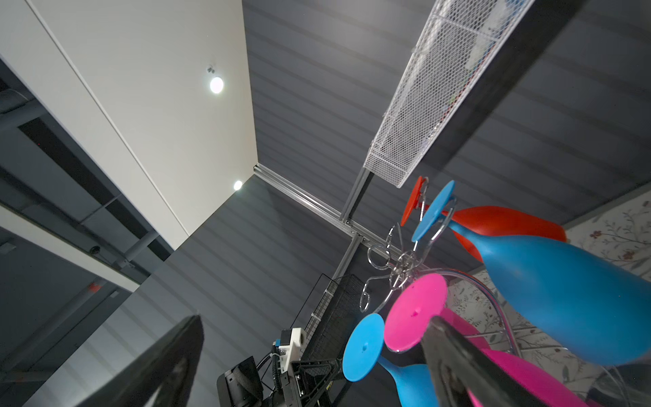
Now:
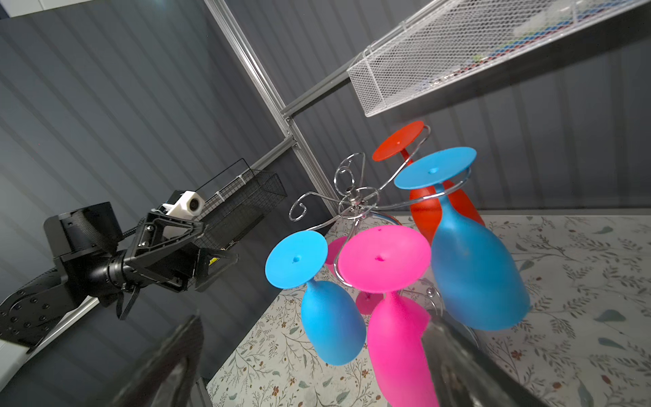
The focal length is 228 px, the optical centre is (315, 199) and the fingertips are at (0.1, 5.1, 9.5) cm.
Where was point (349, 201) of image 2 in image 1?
[394, 271]
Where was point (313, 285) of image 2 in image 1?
[397, 372]
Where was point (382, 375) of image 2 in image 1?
out of view
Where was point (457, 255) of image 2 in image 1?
[513, 278]
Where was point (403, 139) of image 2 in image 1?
[414, 197]
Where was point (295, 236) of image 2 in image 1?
[360, 324]
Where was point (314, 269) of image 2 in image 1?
[377, 350]
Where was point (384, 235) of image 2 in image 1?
[416, 290]
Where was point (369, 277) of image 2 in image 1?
[405, 335]
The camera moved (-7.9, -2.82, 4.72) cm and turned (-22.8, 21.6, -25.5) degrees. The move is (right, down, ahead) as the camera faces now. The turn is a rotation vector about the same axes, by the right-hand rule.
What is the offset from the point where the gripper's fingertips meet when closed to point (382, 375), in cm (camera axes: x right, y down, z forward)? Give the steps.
Same point in image 1: out of view, so can't triangulate
Depth by eye ~ 22.5 cm
Right of the camera ~ 6.6 cm
Down from the camera ~ 16.2 cm
From the fingertips = (right, down, depth) - fingertips = (6.6, 16.2, 22.5) - (0.1, 5.1, 9.5) = (6.5, 11.1, 13.0) cm
Between the fingers? no
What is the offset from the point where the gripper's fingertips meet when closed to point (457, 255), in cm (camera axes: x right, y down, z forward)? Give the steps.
Same point in image 1: (513, 278)
Lens distortion: small
Corrected for the turn = (513, 278) rotated by (22.8, -21.6, 25.5) degrees = (366, 222)
Shift in x = 366 - 457 = -91 px
Pixels from centre = 366 - 315 = 51 px
Depth = (focal length * move right - pixels from centre * move ahead) / shift = (228 * (-7.9) - 51 * 4.72) / (-91) = (-1801.2 - 240.72) / (-91) = -2041.92 / (-91) = 22.4 cm
Right of the camera ~ 14.0 cm
Down from the camera ~ 5.1 cm
From the fingertips = (right, down, depth) - fingertips = (14.0, 5.1, 22.4) - (0.1, 5.1, 9.5) = (13.9, 0.0, 12.9) cm
Between the fingers? no
